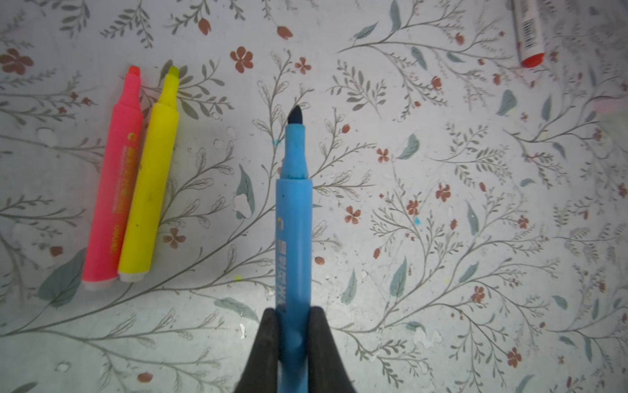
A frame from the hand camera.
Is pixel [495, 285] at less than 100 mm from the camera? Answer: No
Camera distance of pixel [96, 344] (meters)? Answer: 0.129 m
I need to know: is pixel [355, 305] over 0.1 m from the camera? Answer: Yes
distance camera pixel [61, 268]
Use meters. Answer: 0.126 m
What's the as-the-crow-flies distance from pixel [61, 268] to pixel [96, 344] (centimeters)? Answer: 4.6 cm
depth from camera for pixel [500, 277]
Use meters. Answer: 0.211 m
